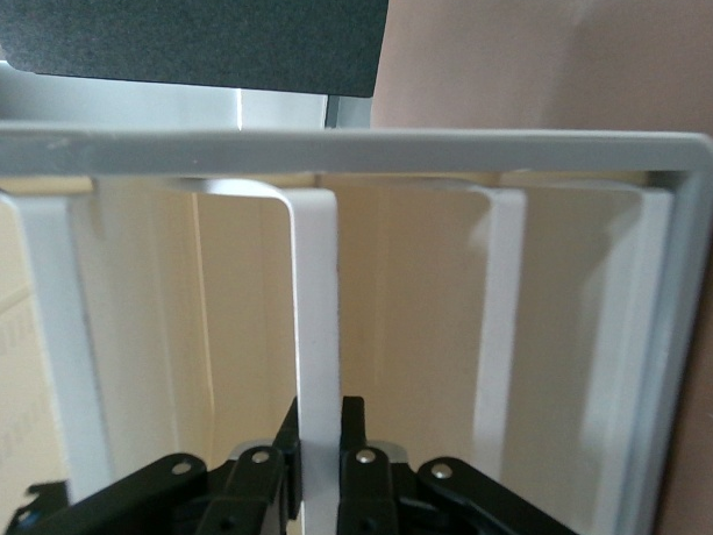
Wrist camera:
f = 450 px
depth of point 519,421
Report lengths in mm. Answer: 225 millimetres
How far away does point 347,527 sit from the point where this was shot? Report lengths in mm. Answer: 86 millimetres
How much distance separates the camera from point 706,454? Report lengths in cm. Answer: 17.8 centimetres
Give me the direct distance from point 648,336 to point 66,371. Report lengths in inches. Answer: 8.0 inches
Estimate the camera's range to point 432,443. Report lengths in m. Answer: 0.212 metres
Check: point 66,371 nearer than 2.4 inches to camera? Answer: Nope
